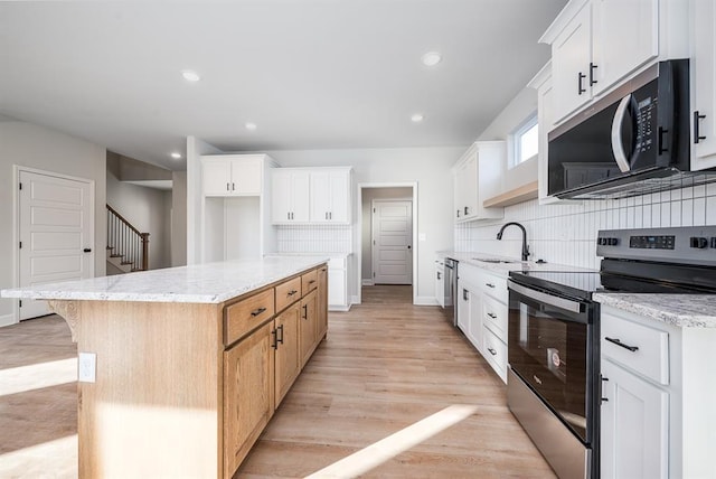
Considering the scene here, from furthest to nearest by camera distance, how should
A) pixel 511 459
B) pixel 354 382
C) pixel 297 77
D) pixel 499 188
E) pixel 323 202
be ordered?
pixel 323 202 → pixel 499 188 → pixel 297 77 → pixel 354 382 → pixel 511 459

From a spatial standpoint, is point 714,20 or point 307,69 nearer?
point 714,20

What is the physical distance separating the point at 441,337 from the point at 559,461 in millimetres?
2069

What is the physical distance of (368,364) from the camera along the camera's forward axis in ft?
9.05

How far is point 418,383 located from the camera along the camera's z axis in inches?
94.7

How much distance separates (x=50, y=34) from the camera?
234cm

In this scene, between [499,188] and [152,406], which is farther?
[499,188]

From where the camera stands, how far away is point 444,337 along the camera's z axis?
3488 millimetres

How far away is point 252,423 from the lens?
60.0 inches

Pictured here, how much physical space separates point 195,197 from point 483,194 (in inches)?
158

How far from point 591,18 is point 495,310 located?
1.85 m

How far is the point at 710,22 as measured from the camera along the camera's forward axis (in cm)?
105

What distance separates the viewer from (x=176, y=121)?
160 inches

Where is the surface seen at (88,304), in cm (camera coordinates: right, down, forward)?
(-111, 27, 129)

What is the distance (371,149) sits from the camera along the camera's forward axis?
5.29 meters

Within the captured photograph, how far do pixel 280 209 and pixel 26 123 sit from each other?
3438 mm

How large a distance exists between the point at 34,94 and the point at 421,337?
492 centimetres

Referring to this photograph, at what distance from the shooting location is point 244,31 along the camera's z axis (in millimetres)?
2309

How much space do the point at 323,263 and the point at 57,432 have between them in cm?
215

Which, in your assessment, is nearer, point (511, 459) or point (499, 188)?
point (511, 459)

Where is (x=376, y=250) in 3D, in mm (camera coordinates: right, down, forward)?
(447, 257, 7578)

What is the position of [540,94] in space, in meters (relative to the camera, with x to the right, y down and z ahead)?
(1.29, -1.03, 2.22)

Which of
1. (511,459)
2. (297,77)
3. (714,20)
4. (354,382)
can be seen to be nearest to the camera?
(714,20)
